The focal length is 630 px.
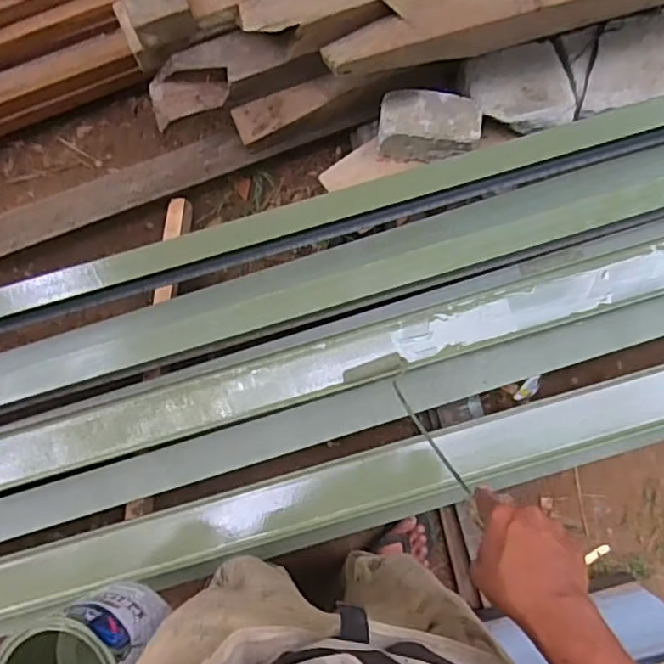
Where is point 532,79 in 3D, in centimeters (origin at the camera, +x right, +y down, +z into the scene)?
(41.8, -52.6, 130.7)

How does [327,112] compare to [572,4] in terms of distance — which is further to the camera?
[327,112]

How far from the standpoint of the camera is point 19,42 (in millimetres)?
1346

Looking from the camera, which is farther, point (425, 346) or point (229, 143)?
point (229, 143)

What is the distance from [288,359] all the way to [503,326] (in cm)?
38.1

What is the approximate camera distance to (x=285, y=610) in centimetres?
61.0

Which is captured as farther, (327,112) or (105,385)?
(327,112)

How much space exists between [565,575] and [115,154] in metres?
1.348

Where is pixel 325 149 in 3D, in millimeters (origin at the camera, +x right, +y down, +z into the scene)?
(-14, -410, 1413)

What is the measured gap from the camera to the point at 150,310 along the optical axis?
119.0cm

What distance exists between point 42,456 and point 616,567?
1.127m

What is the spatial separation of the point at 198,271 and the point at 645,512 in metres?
1.010

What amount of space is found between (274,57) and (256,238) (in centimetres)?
33.4

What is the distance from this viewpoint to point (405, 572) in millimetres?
817

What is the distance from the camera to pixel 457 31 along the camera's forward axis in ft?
3.345

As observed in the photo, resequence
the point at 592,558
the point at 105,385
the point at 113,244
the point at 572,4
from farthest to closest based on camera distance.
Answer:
1. the point at 113,244
2. the point at 592,558
3. the point at 105,385
4. the point at 572,4

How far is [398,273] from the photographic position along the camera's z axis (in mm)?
1050

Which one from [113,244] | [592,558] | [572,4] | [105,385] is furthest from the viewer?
[113,244]

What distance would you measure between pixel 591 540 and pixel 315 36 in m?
1.097

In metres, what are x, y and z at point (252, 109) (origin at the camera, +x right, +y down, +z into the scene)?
(-0.161, -0.451, 1.271)

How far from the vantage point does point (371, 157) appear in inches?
52.89

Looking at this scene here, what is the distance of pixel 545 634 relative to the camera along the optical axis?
0.472m

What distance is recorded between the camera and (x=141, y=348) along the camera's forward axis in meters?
1.141
